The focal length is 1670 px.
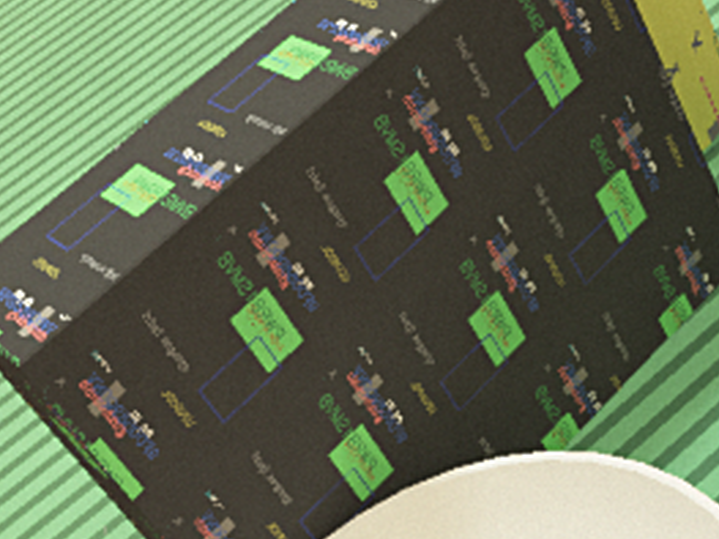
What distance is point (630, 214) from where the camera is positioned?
545 mm

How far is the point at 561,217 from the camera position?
1.732 ft

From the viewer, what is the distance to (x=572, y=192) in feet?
1.731

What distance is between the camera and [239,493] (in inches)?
19.29

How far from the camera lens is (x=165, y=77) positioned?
0.885 meters

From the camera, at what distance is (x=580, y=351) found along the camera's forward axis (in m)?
0.551

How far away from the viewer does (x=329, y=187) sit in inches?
18.70

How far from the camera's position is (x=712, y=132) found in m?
0.629
